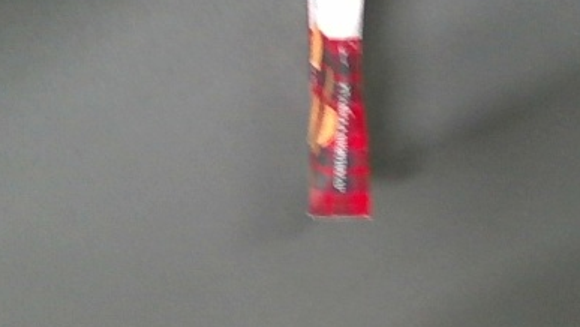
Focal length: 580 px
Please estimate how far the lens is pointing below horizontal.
73°.
